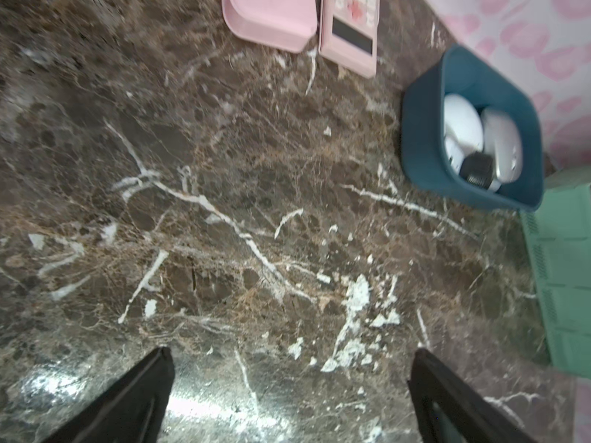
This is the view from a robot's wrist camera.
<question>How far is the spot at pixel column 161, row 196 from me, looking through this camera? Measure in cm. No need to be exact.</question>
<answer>20cm</answer>
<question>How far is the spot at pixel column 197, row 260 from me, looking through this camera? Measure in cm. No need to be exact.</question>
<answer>20cm</answer>
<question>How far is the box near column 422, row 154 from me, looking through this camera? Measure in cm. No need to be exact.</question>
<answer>30cm</answer>
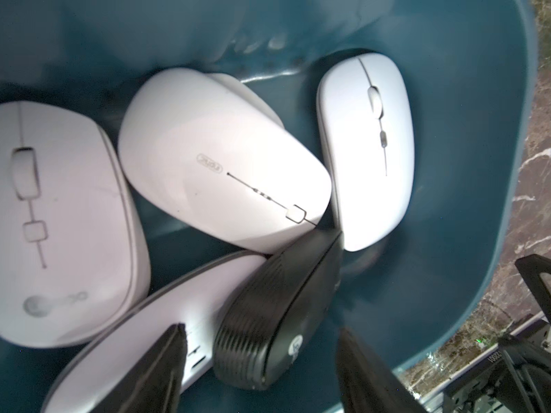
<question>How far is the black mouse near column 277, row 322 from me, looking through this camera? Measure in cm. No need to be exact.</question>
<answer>10cm</answer>
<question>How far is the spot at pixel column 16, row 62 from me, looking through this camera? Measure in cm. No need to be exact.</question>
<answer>6cm</answer>
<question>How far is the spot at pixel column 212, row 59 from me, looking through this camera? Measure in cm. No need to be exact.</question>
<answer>10cm</answer>
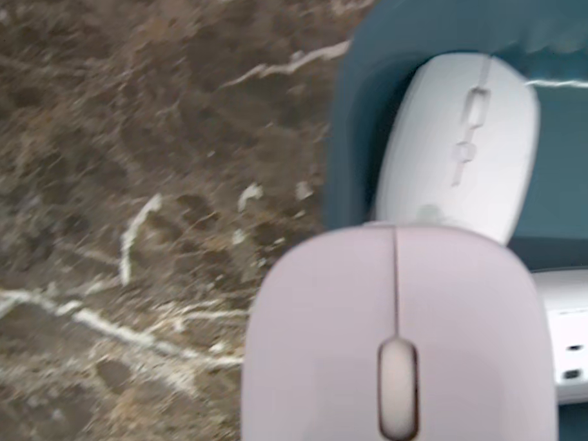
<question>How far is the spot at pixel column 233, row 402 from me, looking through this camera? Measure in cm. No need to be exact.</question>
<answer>21cm</answer>
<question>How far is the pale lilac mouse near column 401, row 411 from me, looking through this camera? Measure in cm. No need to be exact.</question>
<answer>7cm</answer>
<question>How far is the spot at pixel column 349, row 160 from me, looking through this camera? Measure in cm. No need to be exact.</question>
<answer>14cm</answer>
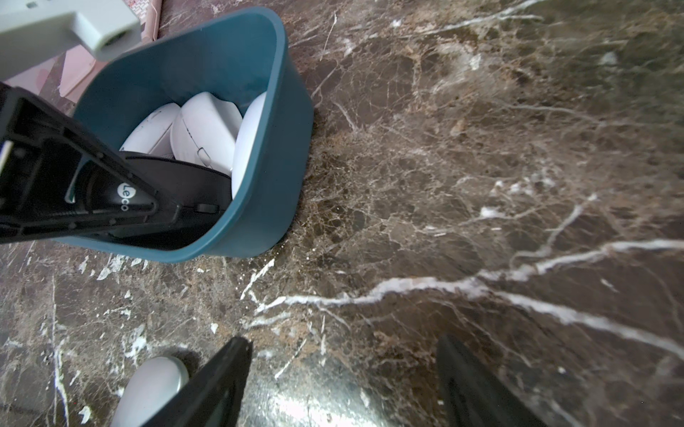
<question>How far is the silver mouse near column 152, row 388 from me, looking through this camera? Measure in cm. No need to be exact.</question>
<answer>17cm</answer>
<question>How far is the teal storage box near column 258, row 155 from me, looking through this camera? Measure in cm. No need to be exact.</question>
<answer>12cm</answer>
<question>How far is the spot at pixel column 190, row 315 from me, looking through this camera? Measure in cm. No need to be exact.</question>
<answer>20cm</answer>
